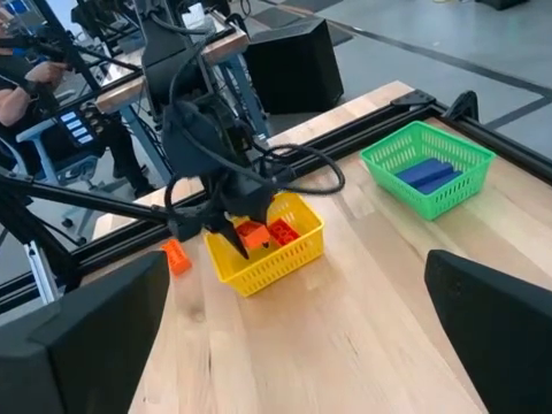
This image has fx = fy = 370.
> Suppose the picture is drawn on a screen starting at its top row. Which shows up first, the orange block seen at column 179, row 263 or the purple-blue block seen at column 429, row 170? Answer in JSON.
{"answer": "the purple-blue block"}
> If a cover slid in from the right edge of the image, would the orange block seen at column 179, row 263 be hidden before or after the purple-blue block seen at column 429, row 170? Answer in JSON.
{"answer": "after"}
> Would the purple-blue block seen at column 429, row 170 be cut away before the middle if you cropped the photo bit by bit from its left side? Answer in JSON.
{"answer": "no"}
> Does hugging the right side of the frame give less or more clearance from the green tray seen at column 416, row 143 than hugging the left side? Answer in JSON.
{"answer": "less"}
